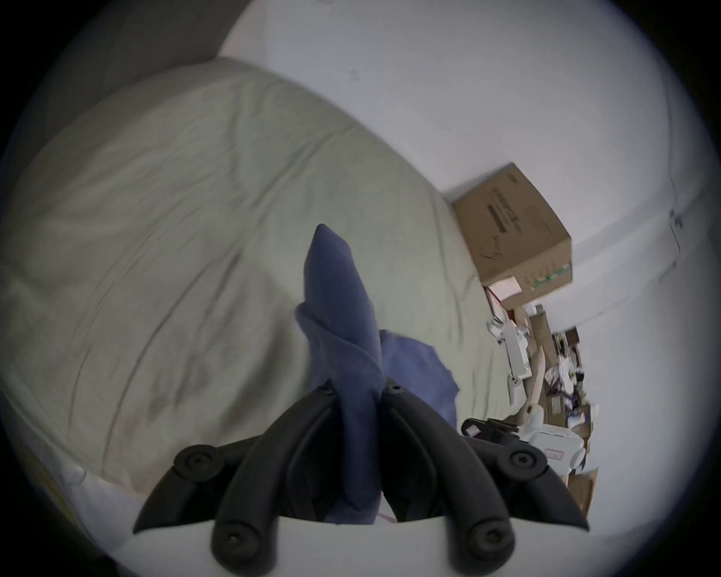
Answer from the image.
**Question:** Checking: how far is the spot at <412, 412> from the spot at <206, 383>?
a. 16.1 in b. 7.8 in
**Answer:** b. 7.8 in

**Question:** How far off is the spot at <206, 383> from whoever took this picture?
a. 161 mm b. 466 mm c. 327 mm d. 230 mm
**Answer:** a. 161 mm

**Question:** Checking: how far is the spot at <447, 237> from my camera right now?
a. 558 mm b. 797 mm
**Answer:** b. 797 mm

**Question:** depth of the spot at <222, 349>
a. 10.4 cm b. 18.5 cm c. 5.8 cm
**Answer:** b. 18.5 cm

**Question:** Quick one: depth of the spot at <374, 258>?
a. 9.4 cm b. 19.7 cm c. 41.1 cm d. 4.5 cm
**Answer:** c. 41.1 cm

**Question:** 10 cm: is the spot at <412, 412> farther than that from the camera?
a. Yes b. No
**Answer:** b. No

